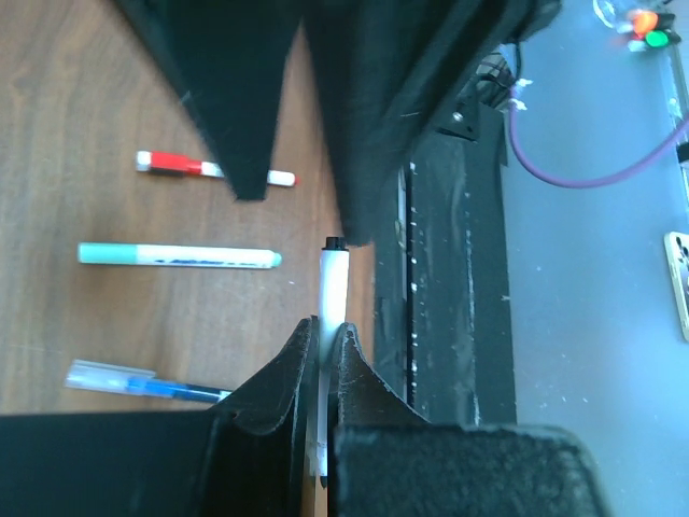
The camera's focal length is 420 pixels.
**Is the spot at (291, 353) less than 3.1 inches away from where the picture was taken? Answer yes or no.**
No.

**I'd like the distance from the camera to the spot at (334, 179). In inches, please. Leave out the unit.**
4.1

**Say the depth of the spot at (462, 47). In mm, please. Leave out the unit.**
97

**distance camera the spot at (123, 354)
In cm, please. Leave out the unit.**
24.8

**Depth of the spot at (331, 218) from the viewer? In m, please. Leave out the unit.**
0.339

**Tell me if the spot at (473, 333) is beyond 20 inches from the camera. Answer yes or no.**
No.

